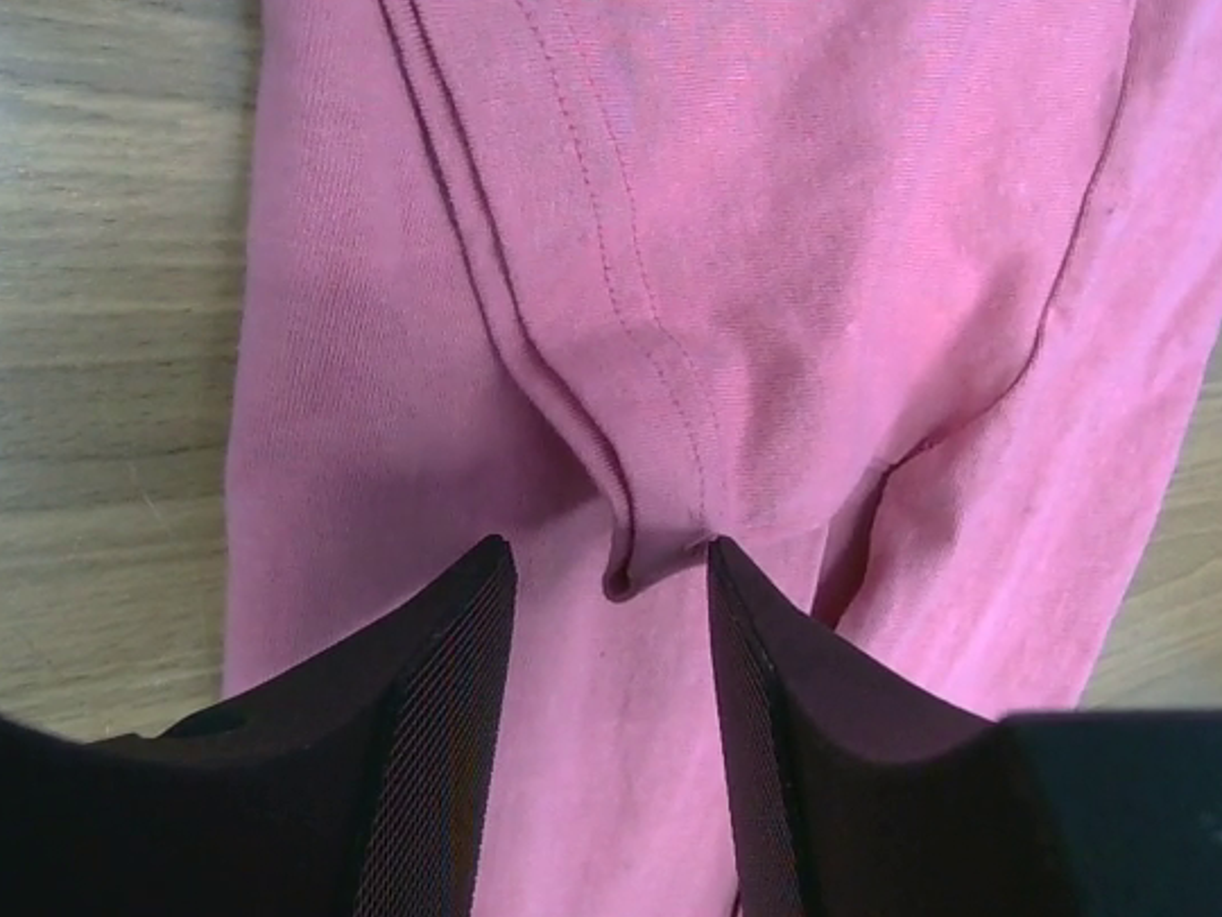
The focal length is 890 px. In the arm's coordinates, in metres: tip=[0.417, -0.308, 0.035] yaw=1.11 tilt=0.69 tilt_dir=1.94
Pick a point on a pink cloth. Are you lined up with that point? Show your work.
Pink cloth: pixel (824, 227)
Spot straight below the gripper: (563, 504)
Offset right in the picture ≈ 0.055 m
Offset up in the picture ≈ 0.046 m
Picture right, in the arm's axes = (cos(yaw), sin(yaw)) = (cos(1.11), sin(1.11)) = (0.445, 0.896)
Picture up, in the arm's axes = (-sin(yaw), cos(yaw)) = (-0.896, 0.445)
Move = offset right * picture right + offset up * picture up = 0.055 * (0.445, 0.896) + 0.046 * (-0.896, 0.445) = (-0.017, 0.070) m
New position = tip + move = (0.417, -0.308) + (-0.017, 0.070) = (0.400, -0.238) m
Distance to move = sqrt((-0.017)^2 + 0.070^2) = 0.072 m
Lined up (within 0.02 m)? 0.072 >= 0.02, so no
